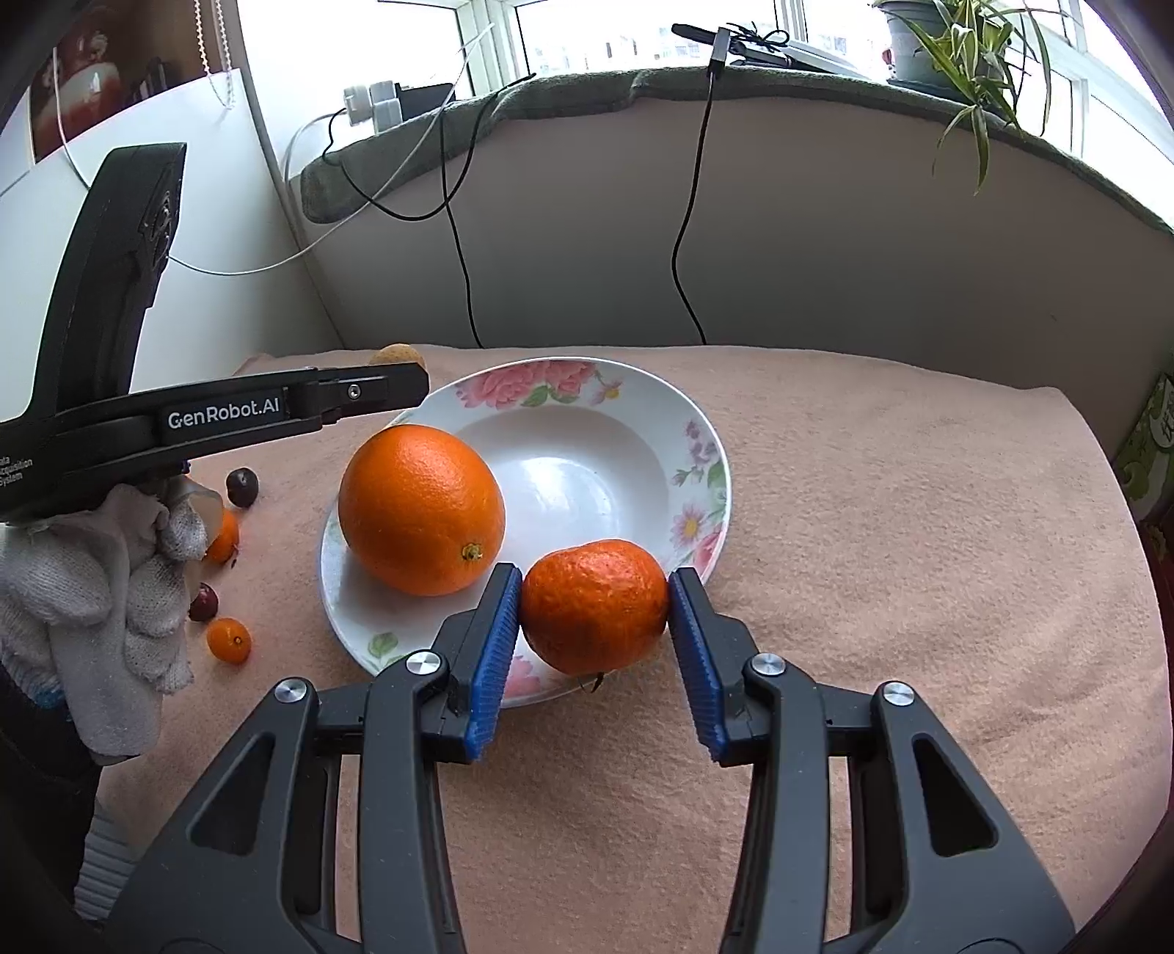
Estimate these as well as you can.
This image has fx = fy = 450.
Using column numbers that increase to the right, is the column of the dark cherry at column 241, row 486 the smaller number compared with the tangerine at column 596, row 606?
yes
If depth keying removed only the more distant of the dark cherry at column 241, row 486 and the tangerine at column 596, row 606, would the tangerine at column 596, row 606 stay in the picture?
yes
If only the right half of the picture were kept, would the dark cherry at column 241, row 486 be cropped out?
yes
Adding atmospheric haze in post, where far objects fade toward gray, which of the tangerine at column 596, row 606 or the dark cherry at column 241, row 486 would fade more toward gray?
the dark cherry
